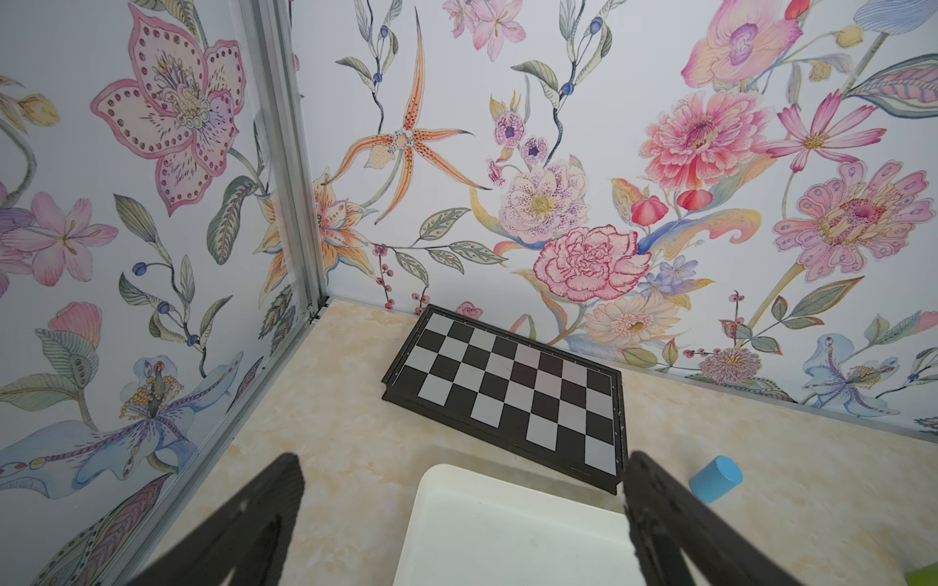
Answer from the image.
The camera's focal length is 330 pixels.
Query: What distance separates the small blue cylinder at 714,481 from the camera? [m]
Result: I'd say 0.386 m.
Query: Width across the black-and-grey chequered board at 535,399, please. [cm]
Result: I'd say 15.8 cm.
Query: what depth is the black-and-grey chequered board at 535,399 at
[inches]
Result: Approximately 17.2 in.
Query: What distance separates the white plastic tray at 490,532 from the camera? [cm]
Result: Somewhere near 34.8 cm.
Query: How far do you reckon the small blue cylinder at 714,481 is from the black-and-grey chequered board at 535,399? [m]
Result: Straight line: 0.219 m.
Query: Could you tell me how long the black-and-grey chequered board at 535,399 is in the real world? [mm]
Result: Looks like 310 mm.
